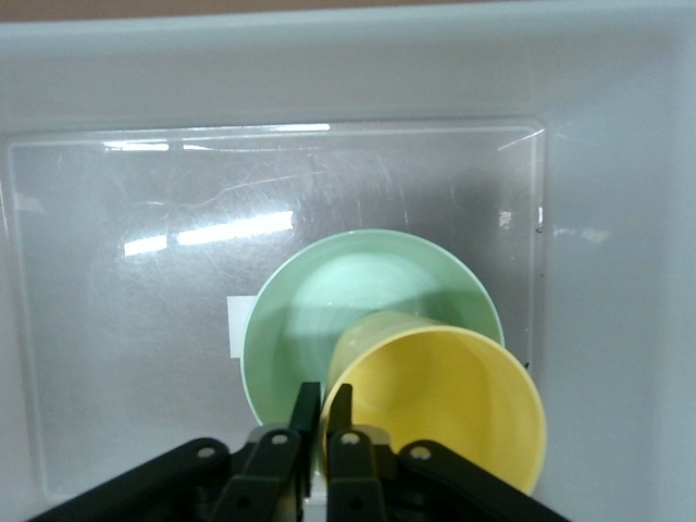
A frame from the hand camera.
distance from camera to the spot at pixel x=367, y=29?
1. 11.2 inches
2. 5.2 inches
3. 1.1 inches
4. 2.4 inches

2. 5.2 inches

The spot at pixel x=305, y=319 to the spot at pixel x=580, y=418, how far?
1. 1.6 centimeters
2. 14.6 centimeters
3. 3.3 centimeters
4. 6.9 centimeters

2. 14.6 centimeters

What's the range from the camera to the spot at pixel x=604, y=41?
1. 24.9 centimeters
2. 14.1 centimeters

2. 14.1 centimeters

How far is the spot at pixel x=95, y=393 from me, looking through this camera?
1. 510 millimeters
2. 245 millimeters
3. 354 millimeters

2. 245 millimeters

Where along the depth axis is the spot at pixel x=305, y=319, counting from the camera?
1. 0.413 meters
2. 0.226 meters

2. 0.226 meters

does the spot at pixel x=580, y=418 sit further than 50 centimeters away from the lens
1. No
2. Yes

1. No

